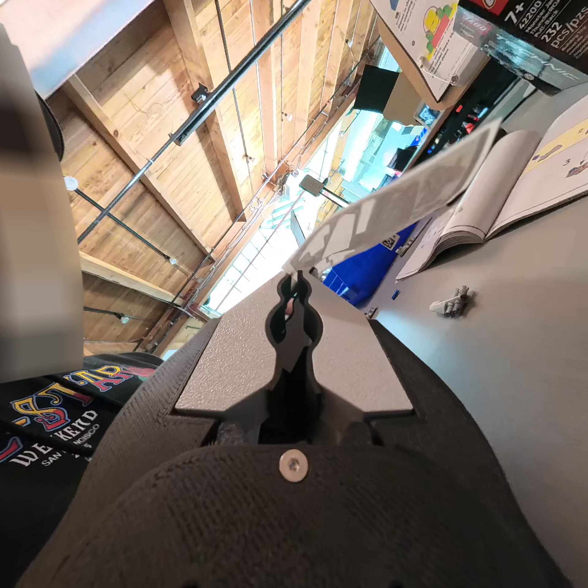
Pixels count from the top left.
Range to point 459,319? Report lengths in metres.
Looks like 0.186 metres.
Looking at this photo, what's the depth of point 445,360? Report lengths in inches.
About 6.8 inches from the camera.
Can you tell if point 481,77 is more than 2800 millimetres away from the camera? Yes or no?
no
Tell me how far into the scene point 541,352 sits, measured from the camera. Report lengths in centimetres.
Depth: 11.3 centimetres.
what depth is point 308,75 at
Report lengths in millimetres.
Around 4795 millimetres.
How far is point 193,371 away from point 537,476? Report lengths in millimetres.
Just about 124 millimetres.
